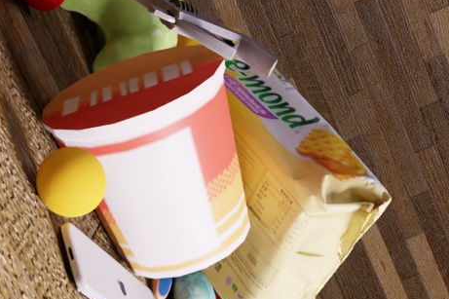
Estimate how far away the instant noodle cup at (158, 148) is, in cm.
60.9
